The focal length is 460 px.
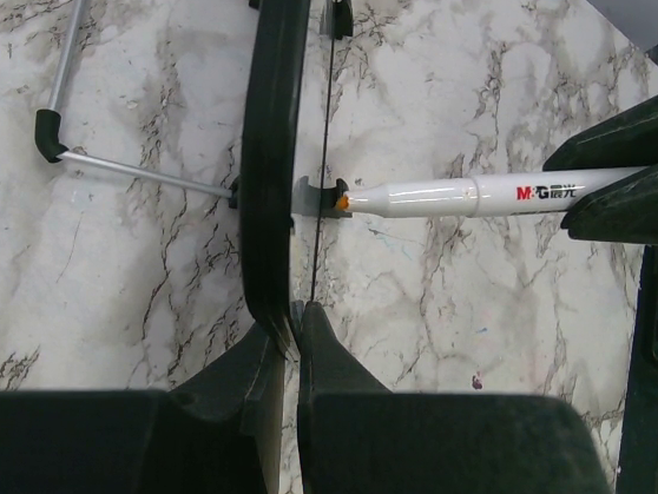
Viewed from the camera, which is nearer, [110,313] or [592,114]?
[110,313]

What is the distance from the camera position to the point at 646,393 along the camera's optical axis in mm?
375

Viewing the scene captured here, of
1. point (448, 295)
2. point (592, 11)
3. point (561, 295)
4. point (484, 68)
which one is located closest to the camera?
point (448, 295)

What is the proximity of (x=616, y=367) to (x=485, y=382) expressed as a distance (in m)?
0.137

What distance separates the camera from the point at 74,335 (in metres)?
0.213

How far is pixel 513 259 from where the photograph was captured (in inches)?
13.86

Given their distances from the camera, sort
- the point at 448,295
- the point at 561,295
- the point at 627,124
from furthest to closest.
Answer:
the point at 561,295 > the point at 448,295 > the point at 627,124

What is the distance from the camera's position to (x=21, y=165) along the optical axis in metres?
0.223

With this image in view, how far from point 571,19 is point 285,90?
536 millimetres

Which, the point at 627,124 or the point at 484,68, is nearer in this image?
the point at 627,124

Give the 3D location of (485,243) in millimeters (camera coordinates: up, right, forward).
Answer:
(3, 115, 344)

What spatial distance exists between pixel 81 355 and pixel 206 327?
0.060 m

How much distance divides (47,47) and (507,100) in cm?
34.4

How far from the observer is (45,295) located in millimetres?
212

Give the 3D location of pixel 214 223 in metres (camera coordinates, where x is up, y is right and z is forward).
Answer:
(0.013, -0.064, 0.258)

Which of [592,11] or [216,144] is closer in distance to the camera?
[216,144]

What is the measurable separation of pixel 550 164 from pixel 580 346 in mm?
292

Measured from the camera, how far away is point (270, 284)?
0.074 m

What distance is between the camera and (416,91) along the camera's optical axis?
357mm

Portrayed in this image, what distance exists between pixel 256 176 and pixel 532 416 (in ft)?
0.158

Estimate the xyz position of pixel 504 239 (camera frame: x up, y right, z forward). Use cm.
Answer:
(0.5, 13.3, 35.3)

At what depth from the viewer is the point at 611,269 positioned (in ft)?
1.311

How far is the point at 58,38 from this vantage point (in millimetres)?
248
